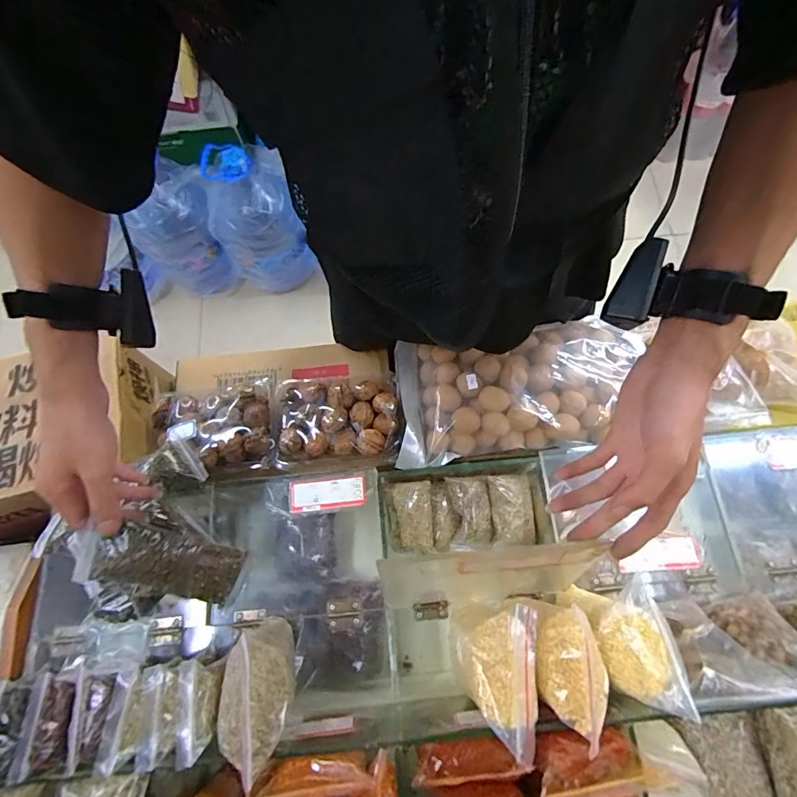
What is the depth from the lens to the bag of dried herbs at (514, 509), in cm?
56.2
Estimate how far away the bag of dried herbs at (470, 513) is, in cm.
55.9
